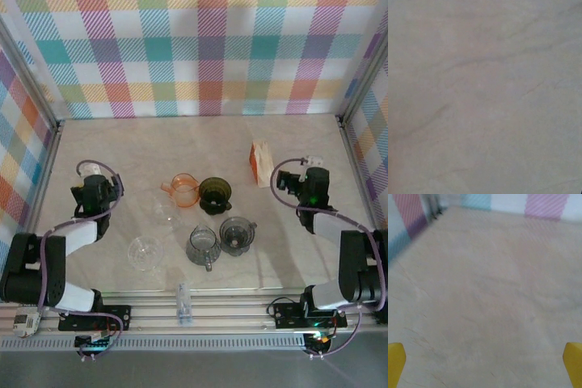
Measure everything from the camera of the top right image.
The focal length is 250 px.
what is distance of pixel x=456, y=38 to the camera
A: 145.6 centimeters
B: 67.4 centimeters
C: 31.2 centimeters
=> C
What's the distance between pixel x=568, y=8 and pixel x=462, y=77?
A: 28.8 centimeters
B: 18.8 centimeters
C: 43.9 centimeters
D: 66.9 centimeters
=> B
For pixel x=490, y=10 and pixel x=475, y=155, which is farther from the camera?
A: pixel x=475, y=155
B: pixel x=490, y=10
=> B
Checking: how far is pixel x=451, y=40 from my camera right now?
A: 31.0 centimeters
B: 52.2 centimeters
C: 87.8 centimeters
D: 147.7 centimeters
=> A
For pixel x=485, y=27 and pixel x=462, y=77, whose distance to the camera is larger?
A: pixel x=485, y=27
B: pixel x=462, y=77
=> A
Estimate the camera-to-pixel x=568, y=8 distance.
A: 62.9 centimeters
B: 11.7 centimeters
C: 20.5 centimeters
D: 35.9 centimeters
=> D
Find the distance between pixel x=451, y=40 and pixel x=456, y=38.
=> 0.6 centimeters
